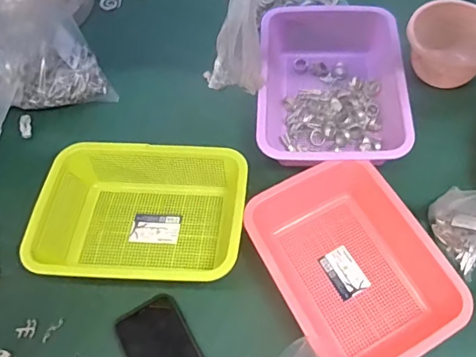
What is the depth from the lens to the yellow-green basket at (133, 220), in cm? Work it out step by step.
Opposite edges: (32, 208), (243, 218)
Actual span parallel to the image plane ~ 28.9 cm
Span in pixels = sqrt((243 - 32)**2 + (218 - 208)**2) = 211 px
Focal length ~ 450 px
Depth = focal length * actual span / span in pixels = 450 * 28.9 / 211 = 61.6 cm
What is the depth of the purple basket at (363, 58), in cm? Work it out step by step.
Opposite edges: (335, 5), (335, 160)
Actual span parallel to the image plane ~ 25.0 cm
Span in pixels = 160 - 5 = 155 px
Depth = focal length * actual span / span in pixels = 450 * 25.0 / 155 = 72.6 cm
